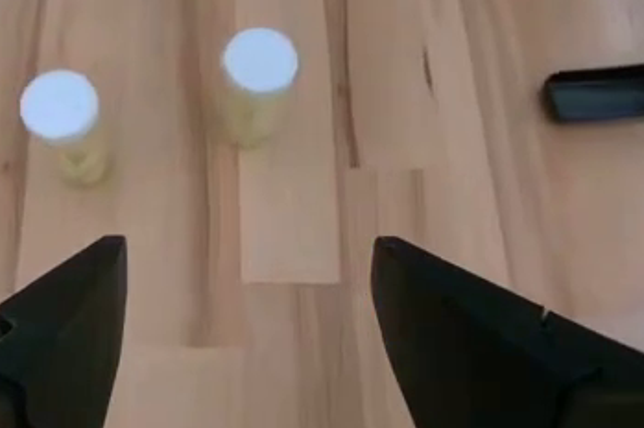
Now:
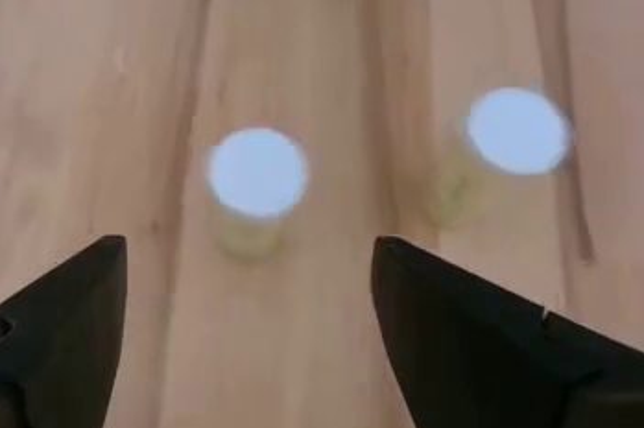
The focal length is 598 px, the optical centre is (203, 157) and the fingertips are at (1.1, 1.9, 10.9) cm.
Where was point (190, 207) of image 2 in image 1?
[34, 146]
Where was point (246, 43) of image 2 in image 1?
[81, 6]
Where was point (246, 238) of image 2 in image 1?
[77, 167]
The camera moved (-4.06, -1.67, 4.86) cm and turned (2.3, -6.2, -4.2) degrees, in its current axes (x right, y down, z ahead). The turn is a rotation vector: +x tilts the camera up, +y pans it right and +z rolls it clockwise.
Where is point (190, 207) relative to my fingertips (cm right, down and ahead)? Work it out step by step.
Same point in image 1: (34, 146)
Lens distortion: small
Corrected for the turn = (34, 146) rotated by (-2.3, 6.2, 4.2) degrees = (102, 160)
Disparity in x = 102 − 190 = -88 px
Pixels from centre = 102 − 203 = -101 px
Depth = (focal length × move right − pixels from centre × move ahead) ÷ disparity = (598 × (-4.06) − (-101) × 4.86) ÷ (-88) = (-2427.88 − (-490.86)) ÷ (-88) = -1937.02 ÷ (-88) = 22.0 cm
Right of the camera = (x − centre x) × depth ÷ focal length = (190 − 203) × 22.0 ÷ 598 = -0.5 cm
Down from the camera = (y − centre y) × depth ÷ focal length = (207 − 157) × 22.0 ÷ 598 = 1.8 cm
From the fingertips = (right, down, depth) − fingertips = (-0.5, 1.8, 22.0) − (1.1, 1.9, 10.9) = (-1.6, -0.1, 11.1) cm
Between the fingers? no
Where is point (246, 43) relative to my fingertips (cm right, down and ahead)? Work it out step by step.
Same point in image 1: (81, 6)
Lens distortion: small
Corrected for the turn = (81, 6) rotated by (-2.3, 6.2, 4.2) degrees = (158, 27)
Disparity in x = 158 − 246 = -88 px
Pixels from centre = 158 − 203 = -45 px
Depth = (focal length × move right − pixels from centre × move ahead) ÷ disparity = (598 × (-4.06) − (-45) × 4.86) ÷ (-88) = (-2427.88 − (-218.7)) ÷ (-88) = -2209.18 ÷ (-88) = 25.1 cm
Right of the camera = (x − centre x) × depth ÷ focal length = (246 − 203) × 25.1 ÷ 598 = 1.8 cm
Down from the camera = (y − centre y) × depth ÷ focal length = (43 − 157) × 25.1 ÷ 598 = -4.8 cm
From the fingertips = (right, down, depth) − fingertips = (1.8, -4.8, 25.1) − (1.1, 1.9, 10.9) = (0.7, -6.7, 14.2) cm
Between the fingers? no
